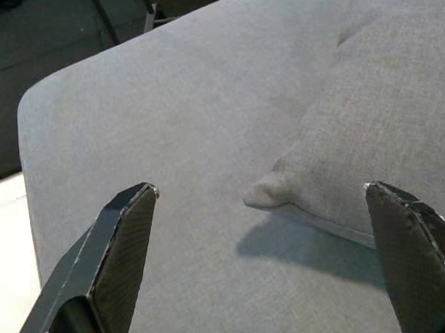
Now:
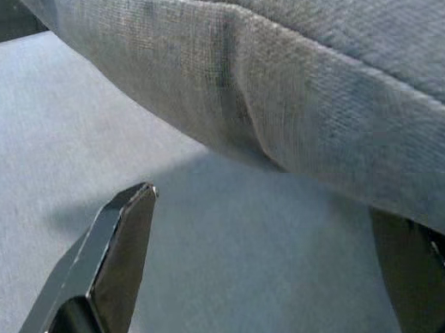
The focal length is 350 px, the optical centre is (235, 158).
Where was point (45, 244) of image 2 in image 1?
hidden
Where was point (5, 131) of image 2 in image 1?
[96, 132]
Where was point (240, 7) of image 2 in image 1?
moved
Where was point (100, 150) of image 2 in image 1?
[174, 140]
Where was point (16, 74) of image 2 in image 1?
[99, 84]
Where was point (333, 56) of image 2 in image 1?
moved
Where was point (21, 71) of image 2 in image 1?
[102, 81]
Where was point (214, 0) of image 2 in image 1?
moved
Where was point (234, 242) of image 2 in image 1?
hidden
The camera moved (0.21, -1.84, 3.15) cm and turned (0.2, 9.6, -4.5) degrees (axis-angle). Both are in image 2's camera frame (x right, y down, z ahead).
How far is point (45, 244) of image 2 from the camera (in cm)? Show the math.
In image 1: hidden, so can't triangulate
Estimated depth: about 28.3 cm
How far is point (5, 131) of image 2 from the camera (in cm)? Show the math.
In image 1: (96, 132)
Lens distortion: small
Corrected for the turn = (96, 132) rotated by (-0.2, -9.6, 4.5) degrees = (25, 117)
Disparity in x = 25 - 5 = 20 px
Pixels from centre = 25 - 235 = -210 px
Depth = (focal length * move right - pixels from centre * move ahead) / disparity = (350 * 0.21 - (-210) * 3.15) / 20 = (73.5 - (-661.5)) / 20 = 735 / 20 = 36.8 cm
